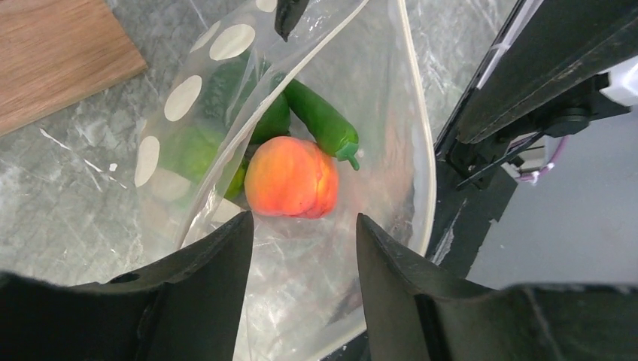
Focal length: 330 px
Is the spot at pixel (185, 281) farther from the camera than the spot at pixel (244, 194), or is it the other way around? Answer in a sentence.
Answer: Of the spot at pixel (185, 281) and the spot at pixel (244, 194), the more remote from the camera is the spot at pixel (244, 194).
Say which is more distant from the camera: the spot at pixel (510, 94) or the spot at pixel (290, 262). Answer in a sentence.
Answer: In this photo, of the spot at pixel (510, 94) and the spot at pixel (290, 262), the more distant one is the spot at pixel (290, 262).
distance camera the spot at pixel (436, 284)
Answer in a sentence.
Answer: The range from the camera to the spot at pixel (436, 284) is 7.2 cm.
How far does the camera sit from the spot at pixel (520, 186)? Answer in a sentence.
Answer: The photo places the spot at pixel (520, 186) at a depth of 43.9 cm.
Depth of the spot at pixel (383, 103) from the viewer? Answer in a sentence.
Answer: In camera coordinates, the spot at pixel (383, 103) has a depth of 38.4 cm.
